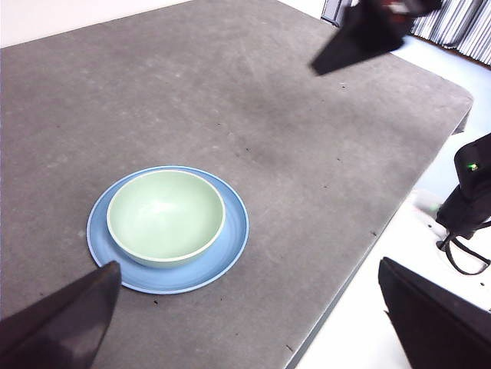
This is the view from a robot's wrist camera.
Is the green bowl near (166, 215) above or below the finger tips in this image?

Above

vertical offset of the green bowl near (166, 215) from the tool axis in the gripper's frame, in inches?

Down by 5.4 in

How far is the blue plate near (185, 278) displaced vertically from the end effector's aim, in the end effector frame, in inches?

Down by 7.2 in

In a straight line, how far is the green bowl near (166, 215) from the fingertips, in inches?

14.8 in

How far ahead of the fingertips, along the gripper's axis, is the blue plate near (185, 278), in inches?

9.8 in

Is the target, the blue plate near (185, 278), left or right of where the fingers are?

Left

